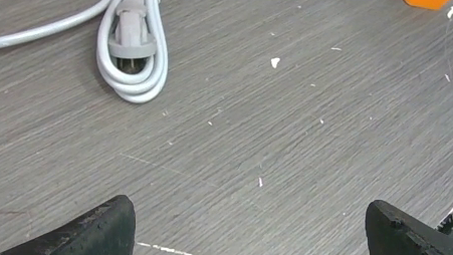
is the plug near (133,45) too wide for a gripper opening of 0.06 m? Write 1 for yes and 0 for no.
0

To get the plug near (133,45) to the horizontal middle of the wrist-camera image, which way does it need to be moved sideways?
right

